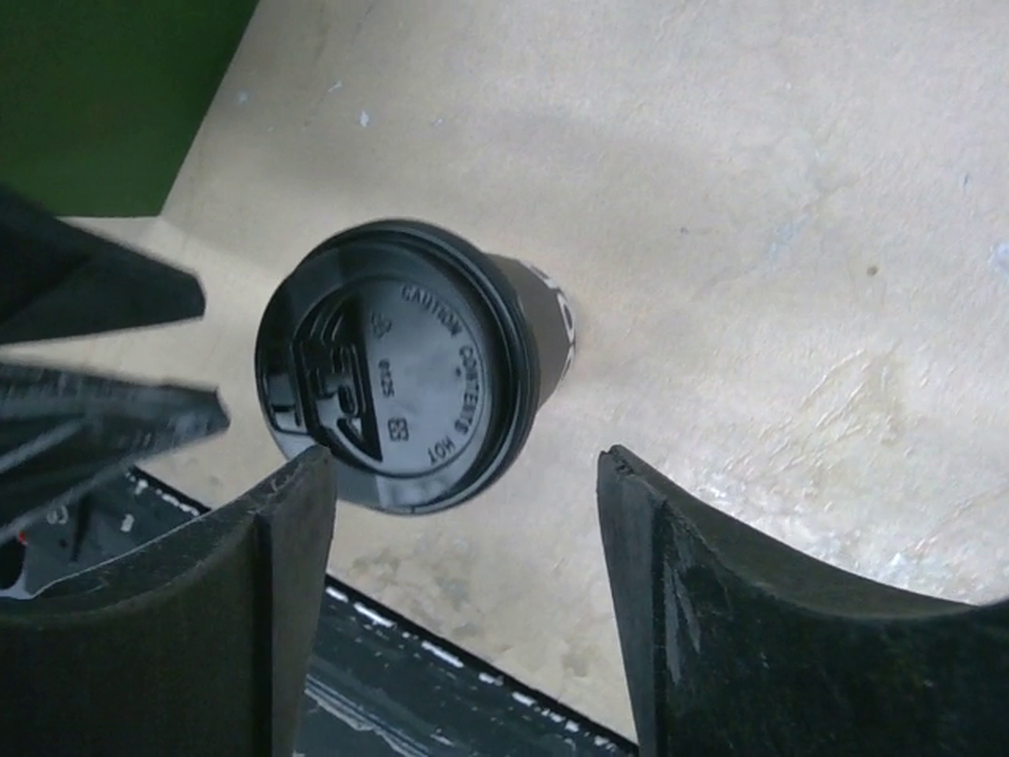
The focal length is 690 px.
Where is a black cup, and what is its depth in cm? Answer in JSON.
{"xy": [417, 338], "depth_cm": 19.2}
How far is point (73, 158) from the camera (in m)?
0.301
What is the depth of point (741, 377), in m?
0.270
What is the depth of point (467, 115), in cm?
29.4
